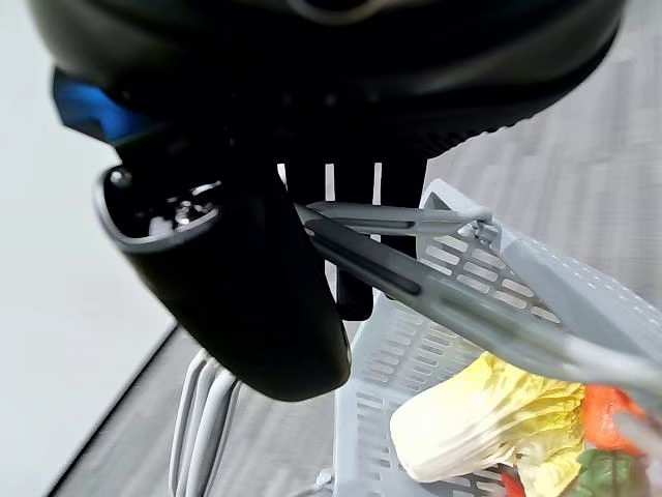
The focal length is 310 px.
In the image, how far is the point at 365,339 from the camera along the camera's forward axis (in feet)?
1.125

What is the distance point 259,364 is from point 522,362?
2.68 inches

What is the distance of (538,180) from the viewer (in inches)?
37.51

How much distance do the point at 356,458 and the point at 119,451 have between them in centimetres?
127.3

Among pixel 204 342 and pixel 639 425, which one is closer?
pixel 204 342

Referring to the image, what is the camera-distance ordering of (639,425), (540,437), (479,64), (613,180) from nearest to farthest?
1. (479,64)
2. (639,425)
3. (540,437)
4. (613,180)

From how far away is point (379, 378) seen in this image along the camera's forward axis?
355 mm

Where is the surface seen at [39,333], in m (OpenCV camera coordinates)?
(-1.027, 0.269, 1.095)

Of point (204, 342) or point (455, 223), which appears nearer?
point (204, 342)

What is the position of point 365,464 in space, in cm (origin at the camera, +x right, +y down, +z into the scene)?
(3.2, 18.5, 27.9)

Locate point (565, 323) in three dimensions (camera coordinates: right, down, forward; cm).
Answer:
(8.8, 2.5, 11.6)

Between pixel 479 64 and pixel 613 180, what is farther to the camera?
pixel 613 180

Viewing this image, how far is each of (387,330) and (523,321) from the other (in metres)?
0.268

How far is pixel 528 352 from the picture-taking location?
81 millimetres

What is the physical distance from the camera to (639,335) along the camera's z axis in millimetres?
95

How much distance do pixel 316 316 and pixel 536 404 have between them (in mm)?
269

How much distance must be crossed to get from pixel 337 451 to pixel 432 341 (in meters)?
0.150

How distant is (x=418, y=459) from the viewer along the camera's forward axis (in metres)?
0.269

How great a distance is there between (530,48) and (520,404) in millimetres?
280

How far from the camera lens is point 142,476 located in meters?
1.005

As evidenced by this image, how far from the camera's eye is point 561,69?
53mm

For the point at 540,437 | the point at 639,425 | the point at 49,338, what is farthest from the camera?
the point at 49,338

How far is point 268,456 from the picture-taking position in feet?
2.715
